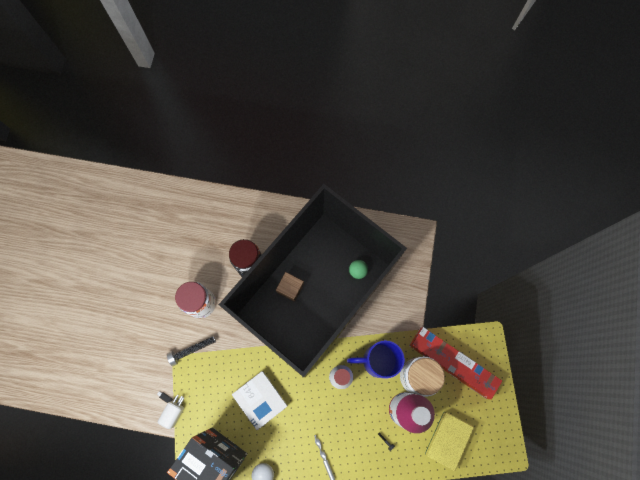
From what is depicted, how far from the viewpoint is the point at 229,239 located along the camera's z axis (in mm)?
1158

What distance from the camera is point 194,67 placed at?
213.5 cm

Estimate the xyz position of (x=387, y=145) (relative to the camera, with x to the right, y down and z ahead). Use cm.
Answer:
(26.2, -36.7, 205.3)

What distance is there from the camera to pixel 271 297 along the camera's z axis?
3.684ft

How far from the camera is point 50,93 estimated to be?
210.4 centimetres

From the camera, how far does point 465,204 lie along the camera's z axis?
78.51 inches

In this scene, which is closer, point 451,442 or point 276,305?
point 451,442

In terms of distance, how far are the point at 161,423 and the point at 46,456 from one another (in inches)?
40.45

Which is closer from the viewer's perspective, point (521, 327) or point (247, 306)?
point (247, 306)

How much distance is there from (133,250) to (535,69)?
1.764 metres

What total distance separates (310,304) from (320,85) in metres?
1.251

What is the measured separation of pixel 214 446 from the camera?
92.8 centimetres

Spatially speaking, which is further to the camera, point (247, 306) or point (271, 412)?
point (247, 306)

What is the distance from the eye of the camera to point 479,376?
1.051 m

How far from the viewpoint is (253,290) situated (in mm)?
1088

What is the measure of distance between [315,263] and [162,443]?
103.9 centimetres

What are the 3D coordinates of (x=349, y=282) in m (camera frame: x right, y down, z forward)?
(0.063, 0.091, 1.132)
